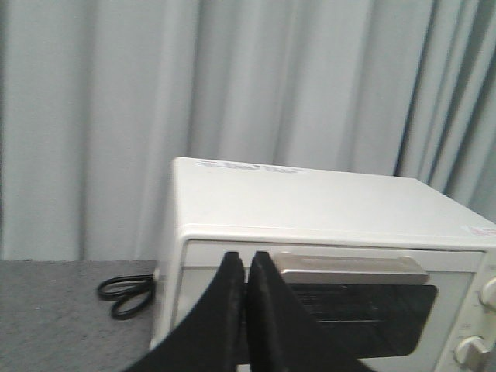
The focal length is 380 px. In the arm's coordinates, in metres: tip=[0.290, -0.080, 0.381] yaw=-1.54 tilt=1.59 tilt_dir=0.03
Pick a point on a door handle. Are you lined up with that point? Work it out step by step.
Door handle: pixel (352, 268)
Spot straight below the gripper: below the picture
Offset right in the picture: about 0.108 m
Offset up in the picture: about 0.175 m
Picture right, in the arm's axes = (cos(yaw), sin(yaw)) = (cos(-1.54), sin(-1.54)) = (0.031, -1.000)
Picture up, in the arm's axes = (-sin(yaw), cos(yaw)) = (1.000, 0.031)
Move = offset right * picture right + offset up * picture up = 0.108 * (0.031, -1.000) + 0.175 * (1.000, 0.031) = (0.178, -0.103) m
Goal = tip + move = (0.290, -0.080) + (0.178, -0.103) = (0.468, -0.183) m
Length of the move = sqrt(0.178^2 + (-0.103)^2) = 0.206 m
Lined up (within 0.02 m)? 0.206 >= 0.02, so no
